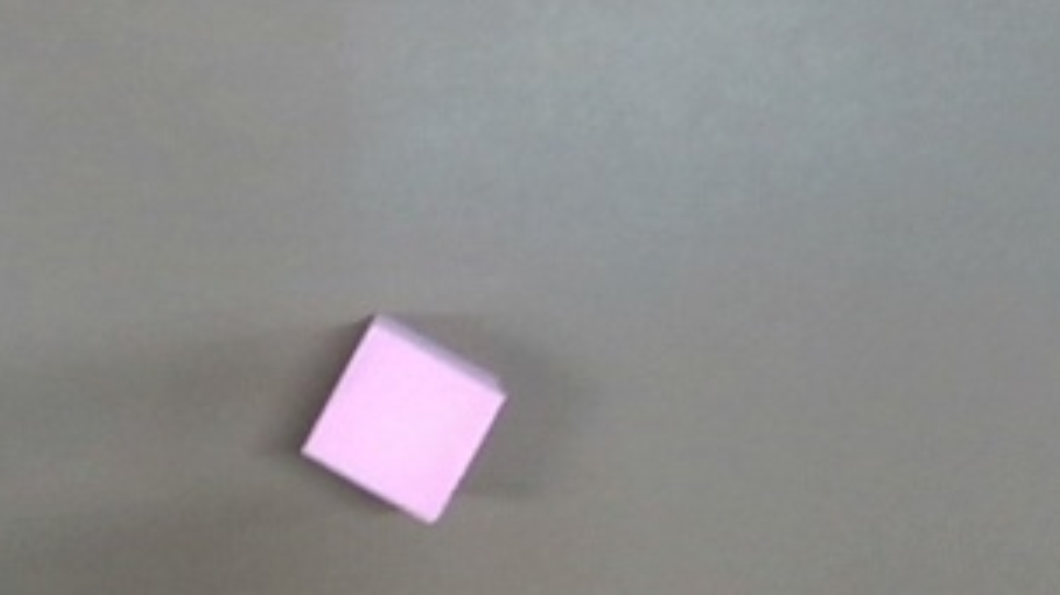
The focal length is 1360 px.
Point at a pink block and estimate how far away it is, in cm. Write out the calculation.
Position in the image: (404, 414)
Endpoints: (363, 493), (445, 350)
Apparent size = √((445 - 363)² + (493 - 350)²) = 165 px
Real size ≈ 6.8 cm
Depth = focal length · real size / apparent size = 1360 · 6.8 / 165 = 56.0 cm
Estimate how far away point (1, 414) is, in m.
0.61
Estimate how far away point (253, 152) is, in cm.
60.9
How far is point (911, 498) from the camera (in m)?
0.62
